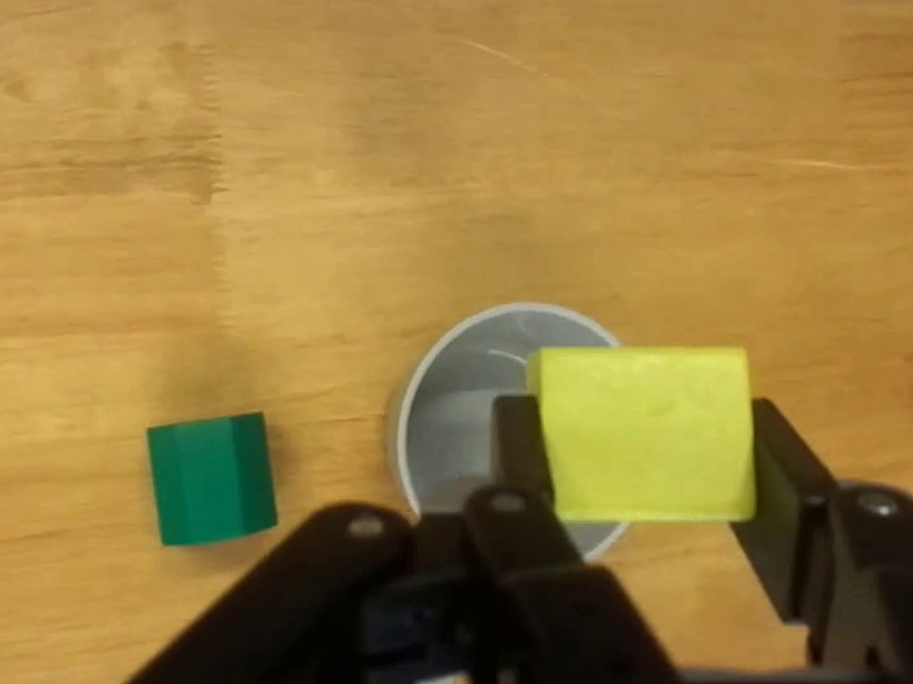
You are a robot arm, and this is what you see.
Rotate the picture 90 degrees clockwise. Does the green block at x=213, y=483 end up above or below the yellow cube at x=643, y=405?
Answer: above
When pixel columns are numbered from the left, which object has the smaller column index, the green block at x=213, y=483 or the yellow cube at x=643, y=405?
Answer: the green block
